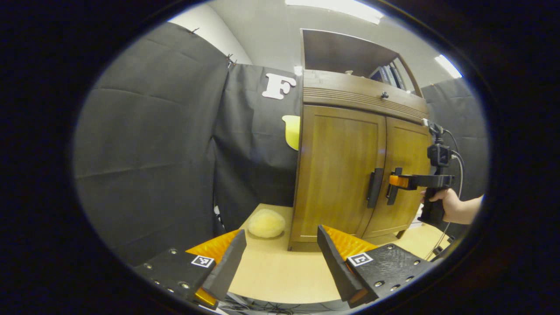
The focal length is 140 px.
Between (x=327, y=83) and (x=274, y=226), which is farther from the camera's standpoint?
(x=274, y=226)

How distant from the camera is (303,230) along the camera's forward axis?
339 mm

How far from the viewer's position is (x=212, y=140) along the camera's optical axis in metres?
0.80

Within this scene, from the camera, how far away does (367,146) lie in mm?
293

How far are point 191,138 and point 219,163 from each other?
25.0cm

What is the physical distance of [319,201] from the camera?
1.061 feet

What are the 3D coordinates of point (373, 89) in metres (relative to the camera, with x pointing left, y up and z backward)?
(-0.254, 0.217, -0.268)

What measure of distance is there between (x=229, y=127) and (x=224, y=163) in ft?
0.84

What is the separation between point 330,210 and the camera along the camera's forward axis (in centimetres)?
32.4

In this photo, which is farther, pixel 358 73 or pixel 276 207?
pixel 276 207

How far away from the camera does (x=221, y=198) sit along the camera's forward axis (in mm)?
842

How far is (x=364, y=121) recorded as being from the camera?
0.938 feet

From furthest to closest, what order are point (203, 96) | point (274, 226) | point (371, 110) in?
point (203, 96), point (274, 226), point (371, 110)

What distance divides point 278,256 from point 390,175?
423 millimetres

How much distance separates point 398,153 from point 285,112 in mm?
738

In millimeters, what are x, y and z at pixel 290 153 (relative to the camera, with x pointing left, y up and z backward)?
(-62, 43, -806)

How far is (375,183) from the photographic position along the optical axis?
276 millimetres

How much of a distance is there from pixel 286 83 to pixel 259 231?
1.07 meters

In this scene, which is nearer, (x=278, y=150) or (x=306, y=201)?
(x=306, y=201)

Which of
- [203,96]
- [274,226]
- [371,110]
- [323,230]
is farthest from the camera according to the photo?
[203,96]

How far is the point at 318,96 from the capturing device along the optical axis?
0.29 metres

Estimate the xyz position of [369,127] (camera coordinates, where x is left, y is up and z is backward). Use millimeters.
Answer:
(-223, 91, -286)

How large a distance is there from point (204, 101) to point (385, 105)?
36.19 inches
